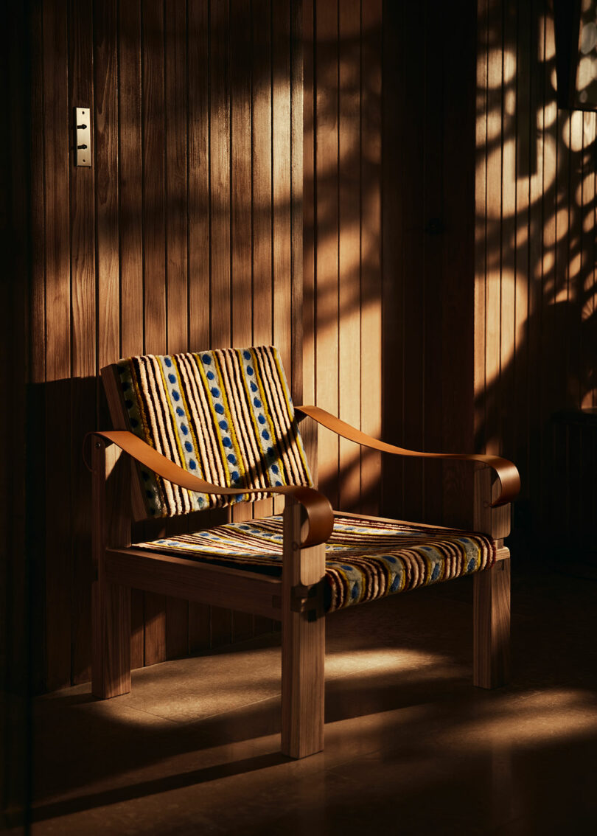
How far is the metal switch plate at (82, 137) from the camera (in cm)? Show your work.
Opposite edges: (82, 108), (83, 166)
Physical size ≈ 14.7 cm
Apparent size = √((83 − 82)² + (166 − 108)²) = 58 px
Focal length ≈ 1050 px
Distance from the camera = focal length × physical size ÷ apparent size = 1050 × 14.7 ÷ 58 = 266.1 cm
